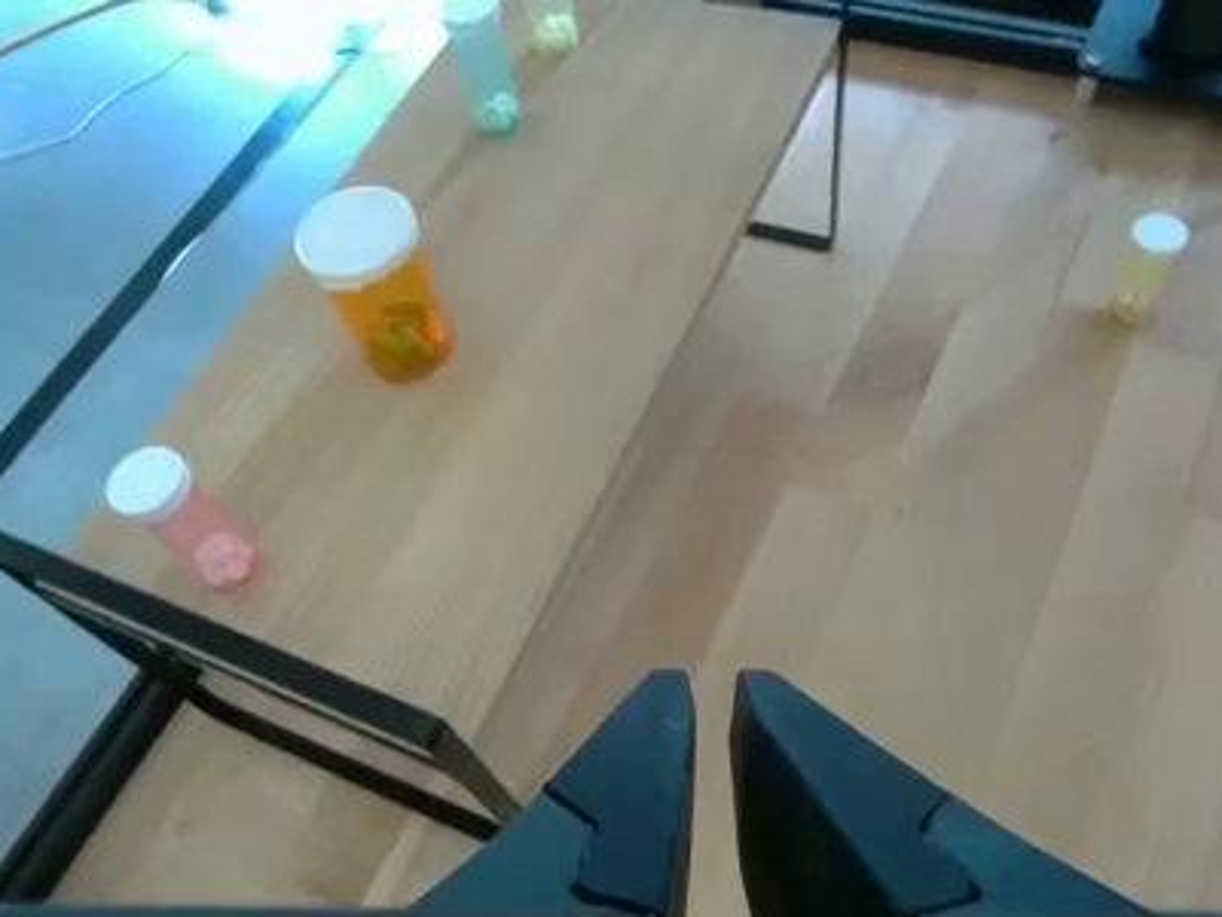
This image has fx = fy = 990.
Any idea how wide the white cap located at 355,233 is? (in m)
I'd estimate 0.044 m.
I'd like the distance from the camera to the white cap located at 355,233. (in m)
0.362 m or so.
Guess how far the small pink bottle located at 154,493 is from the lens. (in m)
Estimated at 0.325 m.
